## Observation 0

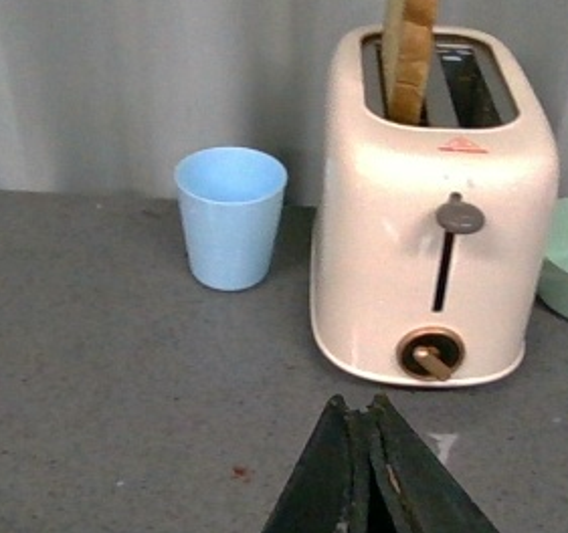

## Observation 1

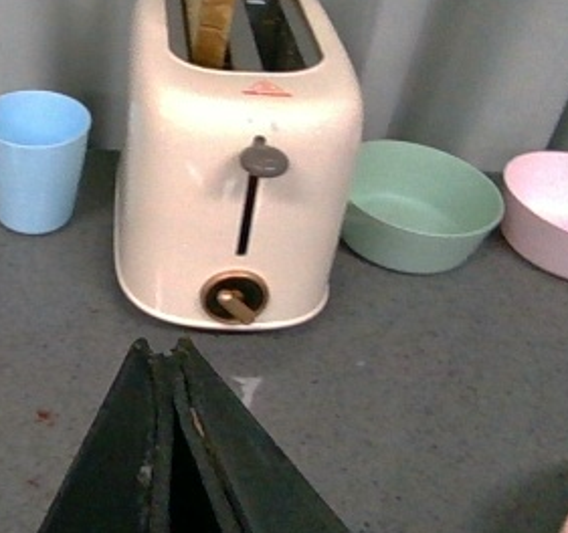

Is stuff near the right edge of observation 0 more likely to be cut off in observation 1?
no
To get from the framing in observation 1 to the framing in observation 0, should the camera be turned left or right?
left
